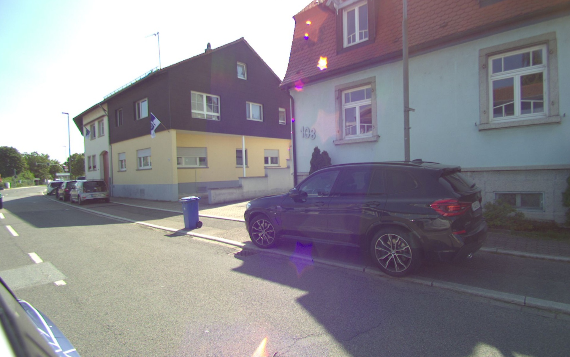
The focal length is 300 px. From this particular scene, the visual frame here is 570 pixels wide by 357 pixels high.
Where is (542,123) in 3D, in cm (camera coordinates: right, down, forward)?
(577, -115, 653)

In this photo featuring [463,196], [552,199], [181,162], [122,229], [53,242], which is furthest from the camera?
[181,162]

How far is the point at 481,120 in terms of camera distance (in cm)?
727

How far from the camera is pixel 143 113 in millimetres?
21463

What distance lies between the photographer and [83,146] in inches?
1138

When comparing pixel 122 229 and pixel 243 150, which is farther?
pixel 243 150

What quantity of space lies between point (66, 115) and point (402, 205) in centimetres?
3741

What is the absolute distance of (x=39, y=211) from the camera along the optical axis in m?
16.0

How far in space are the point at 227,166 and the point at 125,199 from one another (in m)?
7.92

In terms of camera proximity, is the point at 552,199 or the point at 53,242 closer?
the point at 552,199

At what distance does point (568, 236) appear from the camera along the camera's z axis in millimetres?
5670

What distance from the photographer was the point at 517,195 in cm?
695

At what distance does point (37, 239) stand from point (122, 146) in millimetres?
15441

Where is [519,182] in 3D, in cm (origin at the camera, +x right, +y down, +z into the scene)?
(550, 11, 682)

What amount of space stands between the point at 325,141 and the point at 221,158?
1216 cm

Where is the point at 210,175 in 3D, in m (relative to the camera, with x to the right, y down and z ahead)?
(-4.87, -0.15, 20.51)

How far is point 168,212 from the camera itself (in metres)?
13.1

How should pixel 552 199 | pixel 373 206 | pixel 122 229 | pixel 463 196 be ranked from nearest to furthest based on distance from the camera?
pixel 463 196, pixel 373 206, pixel 552 199, pixel 122 229

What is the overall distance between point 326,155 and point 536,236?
5651mm

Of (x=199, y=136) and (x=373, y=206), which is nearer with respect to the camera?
(x=373, y=206)

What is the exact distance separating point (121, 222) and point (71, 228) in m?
1.70

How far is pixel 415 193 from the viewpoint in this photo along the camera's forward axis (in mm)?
4143

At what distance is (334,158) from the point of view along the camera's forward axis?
32.9ft
